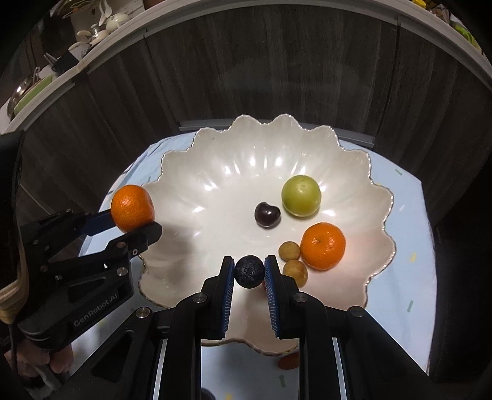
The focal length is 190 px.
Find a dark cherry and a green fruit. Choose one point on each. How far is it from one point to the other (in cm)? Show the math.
Dark cherry: pixel (267, 214), depth ≈ 21.2 cm
Green fruit: pixel (302, 196), depth ≈ 20.1 cm
Gap in the image plane ≈ 4.2 cm
Depth gap = 21.2 - 20.1 = 1.1 cm
Total distance = √(gap in the image plane² + depth gap²) = √(4.2² + 1.1²) = 4.3 cm
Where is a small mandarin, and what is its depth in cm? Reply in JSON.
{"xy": [323, 245], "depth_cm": 16.7}
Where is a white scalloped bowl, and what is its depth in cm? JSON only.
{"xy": [215, 172], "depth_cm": 27.1}
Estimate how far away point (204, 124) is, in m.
0.510
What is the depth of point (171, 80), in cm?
39.9
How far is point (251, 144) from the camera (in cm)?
26.6
